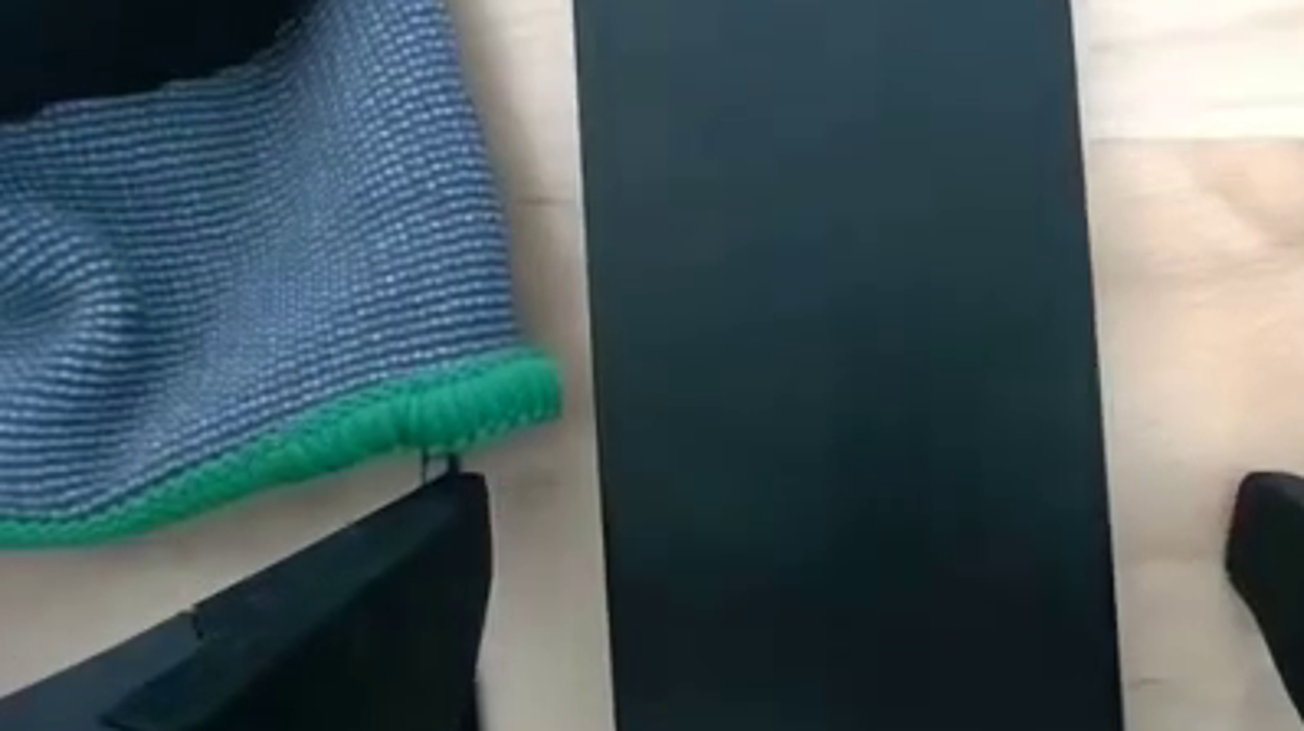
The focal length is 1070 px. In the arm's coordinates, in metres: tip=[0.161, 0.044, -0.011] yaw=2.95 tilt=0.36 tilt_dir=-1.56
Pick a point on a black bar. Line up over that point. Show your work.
Black bar: at (856, 493)
Going straight down, the gripper lands at: (879, 524)
Offset right in the image ≈ -0.003 m
Offset up in the image ≈ 0.004 m
Image right, in the arm's axes = (cos(yaw), sin(yaw)) = (cos(2.95), sin(2.95)) = (-0.982, 0.190)
Image up, in the arm's axes = (-sin(yaw), cos(yaw)) = (-0.190, -0.982)
Move = offset right × image right + offset up × image up = -0.003 × (-0.982, 0.190) + 0.004 × (-0.190, -0.982) = (0.002, -0.004) m
New position = tip + move = (0.161, 0.044) + (0.002, -0.004) = (0.163, 0.040) m
Length of the move = √(0.002² + (-0.004)²) = 0.004 m
Lined up to begin with (within 0.02 m)? 0.004 < 0.02, so yes
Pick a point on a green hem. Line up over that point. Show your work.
Green hem: at (440, 411)
Going straight down, the gripper lands at: (879, 524)
Offset right in the image ≈ -0.042 m
Offset up in the image ≈ 0.012 m
Image right, in the arm's axes = (cos(yaw), sin(yaw)) = (cos(2.95), sin(2.95)) = (-0.982, 0.190)
Image up, in the arm's axes = (-sin(yaw), cos(yaw)) = (-0.190, -0.982)
Move = offset right × image right + offset up × image up = -0.042 × (-0.982, 0.190) + 0.012 × (-0.190, -0.982) = (0.039, -0.020) m
New position = tip + move = (0.161, 0.044) + (0.039, -0.020) = (0.200, 0.024) m
Length of the move = √(0.039² + (-0.020)²) = 0.044 m
Lined up to begin with (within 0.02 m)? 0.044 ≥ 0.02, so no
